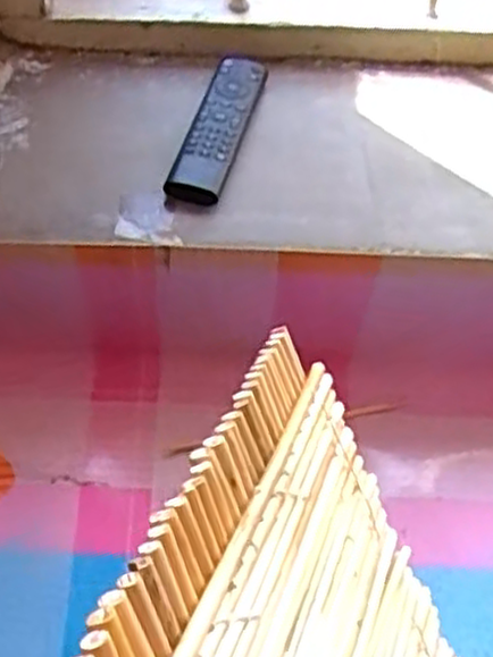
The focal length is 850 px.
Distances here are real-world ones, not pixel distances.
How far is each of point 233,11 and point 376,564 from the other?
0.494 m

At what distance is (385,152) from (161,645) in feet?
1.719

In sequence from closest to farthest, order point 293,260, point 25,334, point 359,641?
point 359,641, point 293,260, point 25,334

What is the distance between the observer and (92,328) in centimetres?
69.2

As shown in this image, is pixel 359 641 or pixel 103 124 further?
pixel 103 124

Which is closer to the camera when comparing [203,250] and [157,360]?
[203,250]

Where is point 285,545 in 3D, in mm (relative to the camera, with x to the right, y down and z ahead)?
(16, 90, 351)

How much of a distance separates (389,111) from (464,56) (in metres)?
0.088

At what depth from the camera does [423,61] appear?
0.748m

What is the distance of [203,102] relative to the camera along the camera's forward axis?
2.253 ft

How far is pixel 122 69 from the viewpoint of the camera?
741 mm

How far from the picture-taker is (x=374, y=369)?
2.406 ft

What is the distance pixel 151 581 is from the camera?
10.27 inches

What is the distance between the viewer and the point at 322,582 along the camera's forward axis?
1.237 ft

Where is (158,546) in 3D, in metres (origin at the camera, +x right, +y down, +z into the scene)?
(-0.028, 0.070, 0.271)

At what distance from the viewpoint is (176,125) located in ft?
2.252

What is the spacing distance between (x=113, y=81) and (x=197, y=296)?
0.210 meters

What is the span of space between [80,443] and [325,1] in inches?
17.31

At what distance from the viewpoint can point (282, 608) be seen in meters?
0.331

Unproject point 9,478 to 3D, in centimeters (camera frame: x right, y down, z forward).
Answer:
(-19.5, 12.3, 68.7)

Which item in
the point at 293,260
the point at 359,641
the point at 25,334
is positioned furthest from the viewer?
the point at 25,334

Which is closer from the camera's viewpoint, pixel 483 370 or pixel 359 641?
pixel 359 641

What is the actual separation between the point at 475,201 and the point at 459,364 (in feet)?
0.454
